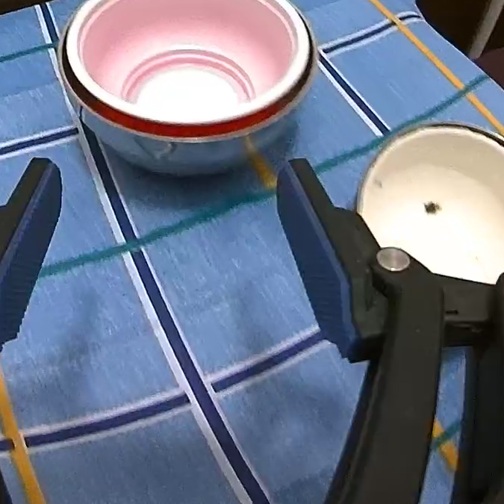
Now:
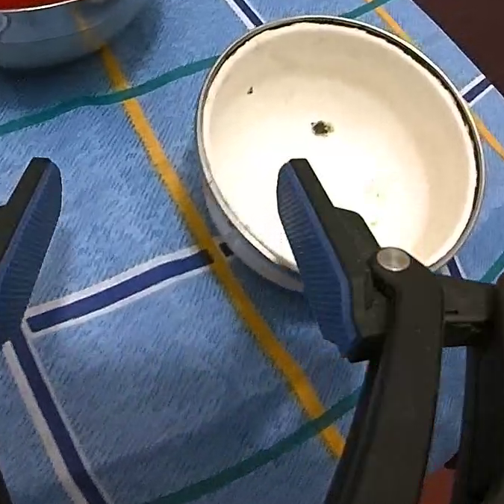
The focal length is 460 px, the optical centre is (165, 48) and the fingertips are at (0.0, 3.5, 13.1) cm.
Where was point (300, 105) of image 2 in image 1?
[416, 191]
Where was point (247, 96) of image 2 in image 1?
[376, 188]
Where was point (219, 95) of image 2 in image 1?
[367, 196]
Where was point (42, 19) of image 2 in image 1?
[221, 143]
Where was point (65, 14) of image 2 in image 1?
[239, 137]
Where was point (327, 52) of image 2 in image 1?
[440, 149]
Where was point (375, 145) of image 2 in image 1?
[474, 218]
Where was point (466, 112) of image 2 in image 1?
out of view
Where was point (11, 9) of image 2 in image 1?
[199, 137]
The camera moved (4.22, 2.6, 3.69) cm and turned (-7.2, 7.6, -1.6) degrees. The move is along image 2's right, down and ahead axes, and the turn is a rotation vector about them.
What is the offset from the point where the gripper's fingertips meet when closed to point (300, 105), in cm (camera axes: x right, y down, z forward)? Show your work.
Same point in image 1: (416, 191)
Lens distortion: too large to triangulate
Estimated depth ≈ 19.7 cm
Right of the camera ≈ 6.0 cm
Down from the camera ≈ 2.5 cm
From the fingertips = (right, down, depth) - fingertips = (6.0, 2.5, 19.7) - (0.0, 3.5, 13.1) = (6.0, -1.0, 6.6) cm
Would closing now pinch that exact spot? no
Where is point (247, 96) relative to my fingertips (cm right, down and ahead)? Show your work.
Same point in image 1: (376, 188)
Lens distortion: too large to triangulate
Estimated depth ≈ 18.8 cm
Right of the camera = (x - centre x) × depth / focal length = (247 - 165) × 18.8 / 460 = 3.4 cm
Down from the camera = (y - centre y) × depth / focal length = (96 - 48) × 18.8 / 460 = 2.0 cm
From the fingertips = (right, down, depth) - fingertips = (3.4, 2.0, 18.8) - (0.0, 3.5, 13.1) = (3.4, -1.5, 5.7) cm
Would closing now pinch that exact spot? no
